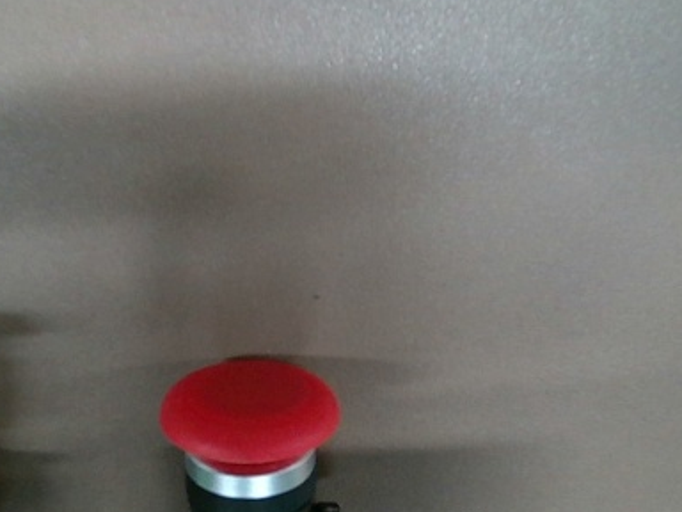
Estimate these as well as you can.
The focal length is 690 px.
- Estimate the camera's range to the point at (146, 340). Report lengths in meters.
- 0.167 meters.
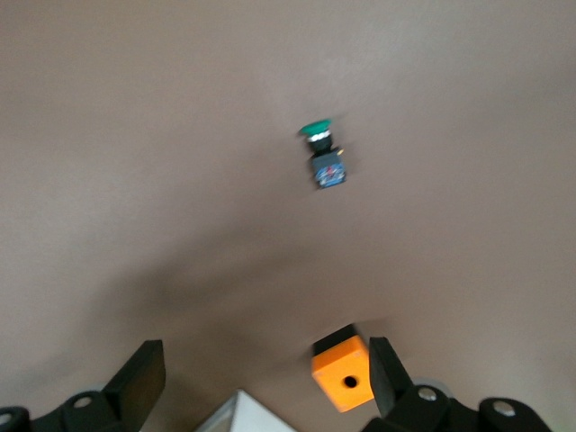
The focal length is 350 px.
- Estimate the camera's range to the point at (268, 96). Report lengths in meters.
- 0.430 meters.
